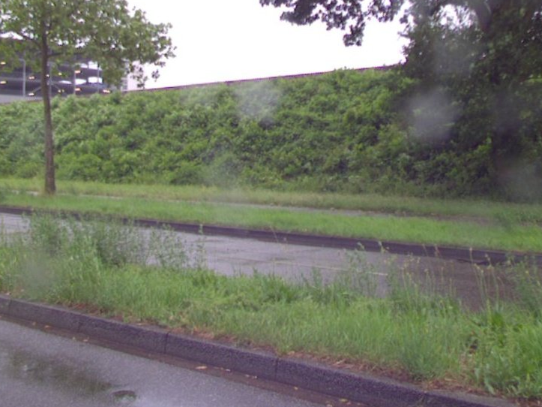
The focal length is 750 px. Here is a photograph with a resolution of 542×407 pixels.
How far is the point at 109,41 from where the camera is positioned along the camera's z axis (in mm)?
22175

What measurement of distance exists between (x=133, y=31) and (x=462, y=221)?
12.3 meters

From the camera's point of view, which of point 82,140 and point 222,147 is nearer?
point 222,147

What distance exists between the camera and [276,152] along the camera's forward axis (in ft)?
111

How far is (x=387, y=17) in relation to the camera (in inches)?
854

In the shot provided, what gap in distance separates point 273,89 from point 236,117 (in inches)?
130

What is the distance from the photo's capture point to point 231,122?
1477 inches

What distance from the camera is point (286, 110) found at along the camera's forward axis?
3702 cm

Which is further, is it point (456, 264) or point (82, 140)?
point (82, 140)

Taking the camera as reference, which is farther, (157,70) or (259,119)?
(259,119)

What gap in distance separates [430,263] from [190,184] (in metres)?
22.6

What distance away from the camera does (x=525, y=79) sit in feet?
77.4

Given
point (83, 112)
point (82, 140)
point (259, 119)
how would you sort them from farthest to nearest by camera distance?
point (83, 112) → point (82, 140) → point (259, 119)

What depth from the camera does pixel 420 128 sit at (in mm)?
25853

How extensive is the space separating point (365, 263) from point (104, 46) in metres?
13.9

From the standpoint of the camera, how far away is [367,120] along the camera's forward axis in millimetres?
32605

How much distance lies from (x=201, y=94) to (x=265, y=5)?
62.1 ft

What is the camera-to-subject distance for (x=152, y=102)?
4574cm

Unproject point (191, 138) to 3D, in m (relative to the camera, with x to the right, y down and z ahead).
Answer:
(-4.11, -3.24, 38.19)

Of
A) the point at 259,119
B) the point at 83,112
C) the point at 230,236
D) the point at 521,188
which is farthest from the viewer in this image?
the point at 83,112

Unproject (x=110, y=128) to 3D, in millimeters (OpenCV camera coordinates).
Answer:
(-9623, -4370, 44062)

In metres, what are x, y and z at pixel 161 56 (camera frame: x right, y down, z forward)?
(-3.71, -4.79, 24.75)

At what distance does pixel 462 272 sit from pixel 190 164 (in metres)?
24.6
